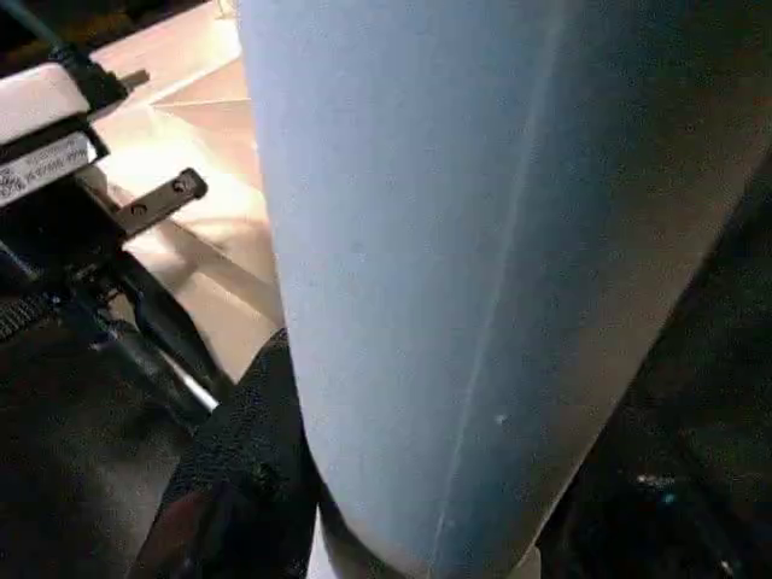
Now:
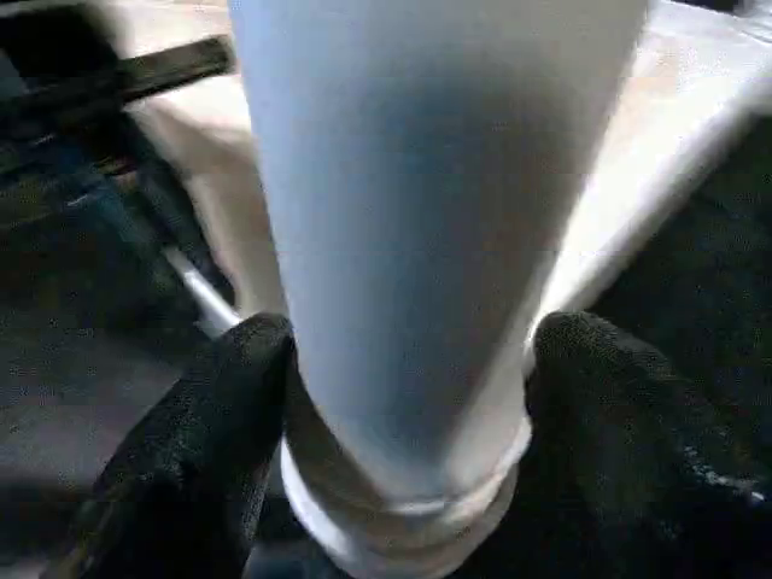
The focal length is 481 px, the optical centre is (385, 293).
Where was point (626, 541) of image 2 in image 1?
on the gripper
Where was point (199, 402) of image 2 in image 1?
on the gripper
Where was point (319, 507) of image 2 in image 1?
out of view
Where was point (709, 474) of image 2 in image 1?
on the gripper
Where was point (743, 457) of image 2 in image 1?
on the gripper
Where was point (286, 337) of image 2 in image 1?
on the gripper
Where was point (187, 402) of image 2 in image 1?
on the gripper
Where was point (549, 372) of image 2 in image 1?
on the gripper
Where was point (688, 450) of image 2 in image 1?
on the gripper
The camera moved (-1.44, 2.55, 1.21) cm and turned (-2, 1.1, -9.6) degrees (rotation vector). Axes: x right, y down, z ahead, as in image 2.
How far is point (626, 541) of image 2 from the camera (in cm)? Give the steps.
Same point in image 1: it moves with the camera, so can't triangulate
Depth by eye ≈ 7.0 cm
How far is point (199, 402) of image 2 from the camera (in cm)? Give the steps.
Same point in image 1: it moves with the camera, so can't triangulate
Depth by eye ≈ 7.2 cm
